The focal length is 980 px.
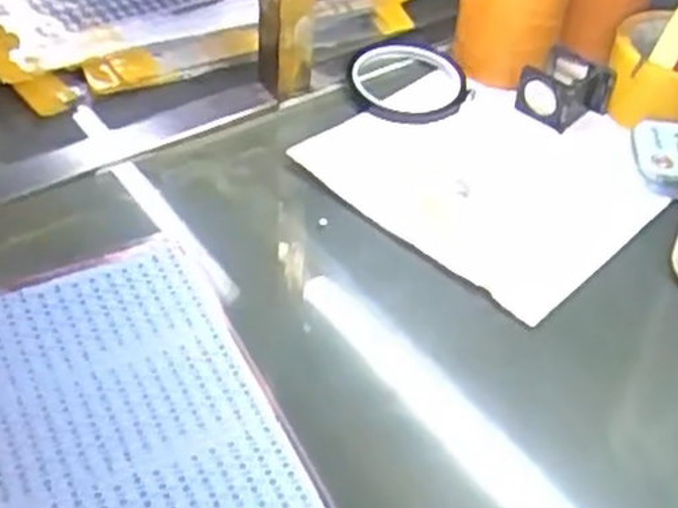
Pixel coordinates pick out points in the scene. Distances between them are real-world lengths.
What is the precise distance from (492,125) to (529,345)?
0.217 metres

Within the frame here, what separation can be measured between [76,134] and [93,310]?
0.174 m

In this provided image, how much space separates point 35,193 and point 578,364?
1.212ft

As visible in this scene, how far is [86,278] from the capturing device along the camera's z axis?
59.5 cm

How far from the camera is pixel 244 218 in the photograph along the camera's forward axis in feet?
2.338

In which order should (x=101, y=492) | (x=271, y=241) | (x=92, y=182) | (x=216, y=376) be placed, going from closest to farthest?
(x=101, y=492)
(x=216, y=376)
(x=92, y=182)
(x=271, y=241)

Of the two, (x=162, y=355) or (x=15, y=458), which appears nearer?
(x=15, y=458)

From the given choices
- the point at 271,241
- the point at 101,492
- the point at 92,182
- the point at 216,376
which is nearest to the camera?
the point at 101,492

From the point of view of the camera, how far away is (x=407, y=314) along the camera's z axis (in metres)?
0.624

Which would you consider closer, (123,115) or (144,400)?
(144,400)

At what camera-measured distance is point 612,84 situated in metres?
0.731

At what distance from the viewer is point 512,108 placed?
0.745 metres

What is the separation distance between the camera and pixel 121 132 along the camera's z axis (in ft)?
2.315

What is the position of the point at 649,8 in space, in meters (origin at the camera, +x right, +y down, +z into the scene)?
(0.241, -0.191, 0.751)

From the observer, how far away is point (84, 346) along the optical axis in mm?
562

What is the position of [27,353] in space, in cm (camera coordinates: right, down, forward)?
(-17.4, 5.5, 55.4)

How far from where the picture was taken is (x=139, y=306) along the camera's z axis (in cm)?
58.5

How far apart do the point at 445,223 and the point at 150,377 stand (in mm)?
287

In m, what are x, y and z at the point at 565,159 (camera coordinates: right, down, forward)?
(0.171, -0.071, 0.735)

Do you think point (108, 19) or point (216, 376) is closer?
point (216, 376)

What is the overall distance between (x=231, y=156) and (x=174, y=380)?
0.203 metres

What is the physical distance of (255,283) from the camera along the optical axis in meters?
0.765

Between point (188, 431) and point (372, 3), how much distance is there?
0.459 meters
